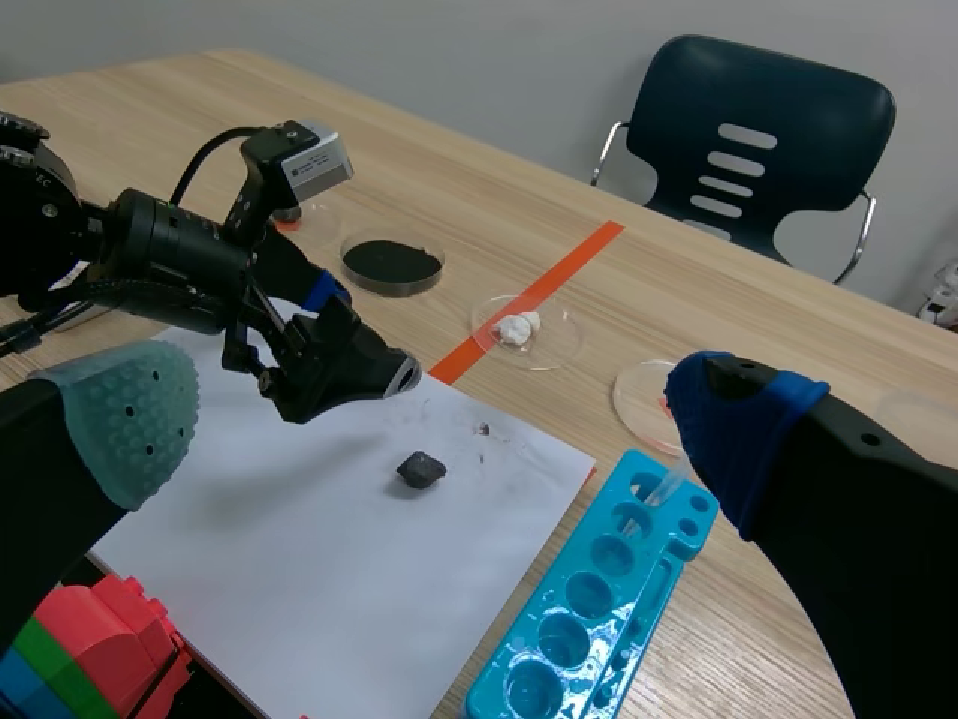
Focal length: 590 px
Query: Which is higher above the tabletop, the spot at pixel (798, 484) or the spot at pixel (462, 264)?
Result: the spot at pixel (798, 484)
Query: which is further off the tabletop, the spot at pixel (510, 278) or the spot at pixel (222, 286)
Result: the spot at pixel (222, 286)
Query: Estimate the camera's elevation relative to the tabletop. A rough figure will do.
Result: approximately 29 cm
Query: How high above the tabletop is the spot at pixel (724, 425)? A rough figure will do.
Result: approximately 23 cm
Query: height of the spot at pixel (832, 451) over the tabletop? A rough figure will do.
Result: approximately 24 cm
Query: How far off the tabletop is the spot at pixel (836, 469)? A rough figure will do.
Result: approximately 24 cm
